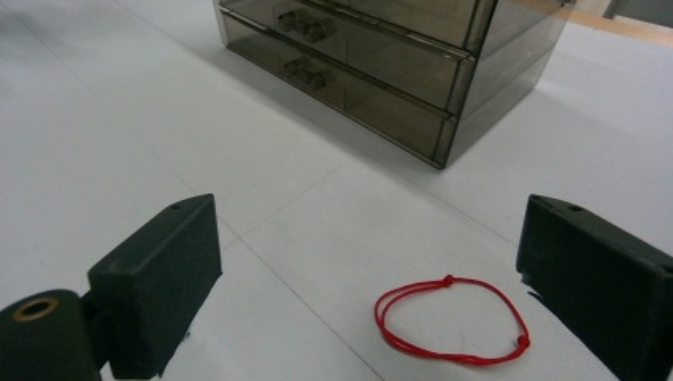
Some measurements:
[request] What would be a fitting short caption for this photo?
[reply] Gripper approaching a red string bracelet near drawers
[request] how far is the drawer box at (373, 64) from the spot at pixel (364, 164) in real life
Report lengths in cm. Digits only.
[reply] 5.8
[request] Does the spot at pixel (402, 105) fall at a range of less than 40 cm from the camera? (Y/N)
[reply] Y
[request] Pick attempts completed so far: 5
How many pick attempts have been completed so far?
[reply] 5 attempts
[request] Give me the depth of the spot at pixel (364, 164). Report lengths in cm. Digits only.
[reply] 20.8
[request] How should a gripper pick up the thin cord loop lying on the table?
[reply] Close the fingertips gently on one of its knots or strands, close to the table surface, and lift slowly.
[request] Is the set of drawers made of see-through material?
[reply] Yes, it is see-through.
